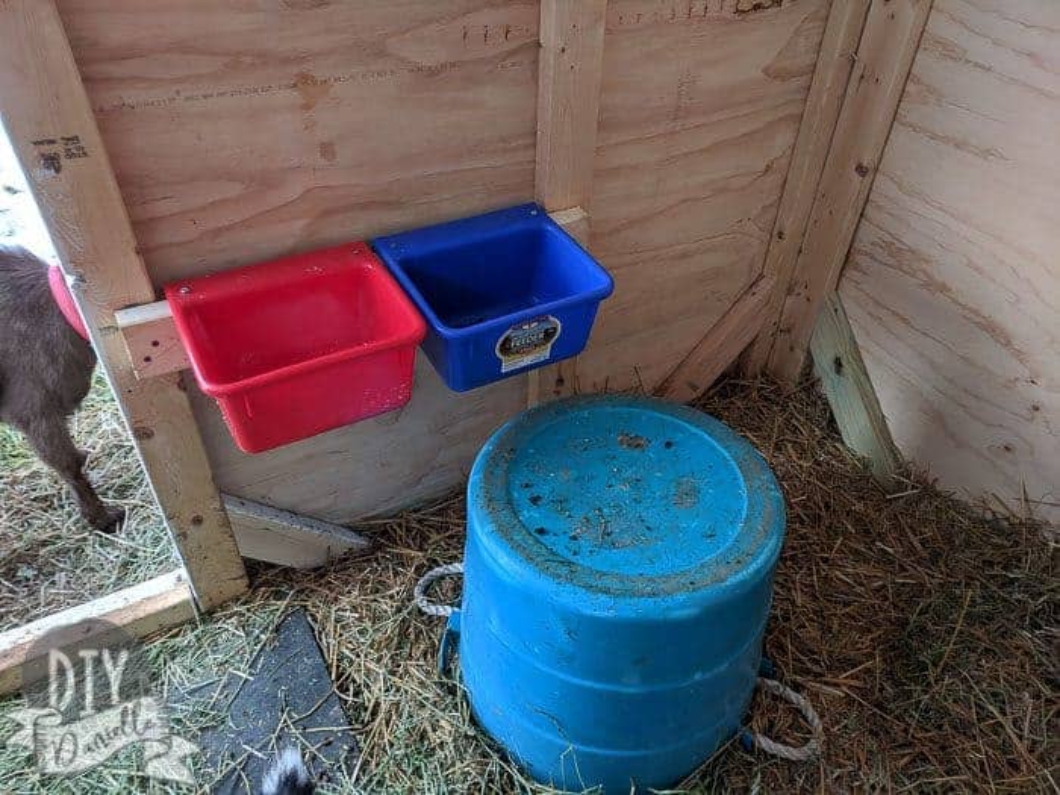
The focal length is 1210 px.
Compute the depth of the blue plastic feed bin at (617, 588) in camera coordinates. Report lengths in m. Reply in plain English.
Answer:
The scene depth at the blue plastic feed bin at (617, 588) is 1.37 m.
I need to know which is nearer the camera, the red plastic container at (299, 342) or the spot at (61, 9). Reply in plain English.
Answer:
Of the red plastic container at (299, 342) and the spot at (61, 9), the shallower in depth is the spot at (61, 9).
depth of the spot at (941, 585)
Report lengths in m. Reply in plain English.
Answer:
The z-distance from the camera to the spot at (941, 585) is 1.79 m.
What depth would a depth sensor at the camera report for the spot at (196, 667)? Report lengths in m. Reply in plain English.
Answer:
The spot at (196, 667) lies at roughly 1.70 m from the camera.
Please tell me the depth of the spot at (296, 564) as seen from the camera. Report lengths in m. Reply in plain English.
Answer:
The distance from the camera to the spot at (296, 564) is 1.79 m.
